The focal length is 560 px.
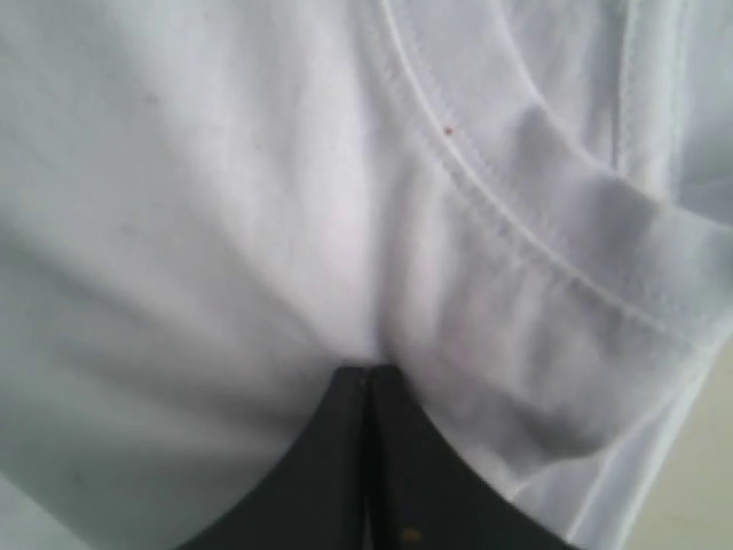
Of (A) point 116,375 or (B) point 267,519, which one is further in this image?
(A) point 116,375

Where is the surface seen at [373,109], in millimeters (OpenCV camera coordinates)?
(2, -28, 110)

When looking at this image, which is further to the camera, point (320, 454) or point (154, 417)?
point (154, 417)

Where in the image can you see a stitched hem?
(512,221)

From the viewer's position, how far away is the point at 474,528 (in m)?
0.064

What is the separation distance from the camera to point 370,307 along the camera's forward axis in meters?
0.115

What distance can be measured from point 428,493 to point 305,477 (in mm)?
17

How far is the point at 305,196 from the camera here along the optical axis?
0.109 meters

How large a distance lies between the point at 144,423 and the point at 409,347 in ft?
0.183

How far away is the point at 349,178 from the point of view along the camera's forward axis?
0.111 m

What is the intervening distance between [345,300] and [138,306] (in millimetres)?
40

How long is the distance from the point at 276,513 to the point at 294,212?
0.187ft

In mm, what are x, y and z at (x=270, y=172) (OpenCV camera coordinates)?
(-18, -16, 108)

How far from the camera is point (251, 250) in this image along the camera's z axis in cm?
10.9

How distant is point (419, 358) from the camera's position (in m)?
0.117

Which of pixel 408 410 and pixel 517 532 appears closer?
pixel 517 532

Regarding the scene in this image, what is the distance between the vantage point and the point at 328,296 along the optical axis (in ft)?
0.369

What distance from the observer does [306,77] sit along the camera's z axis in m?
0.108
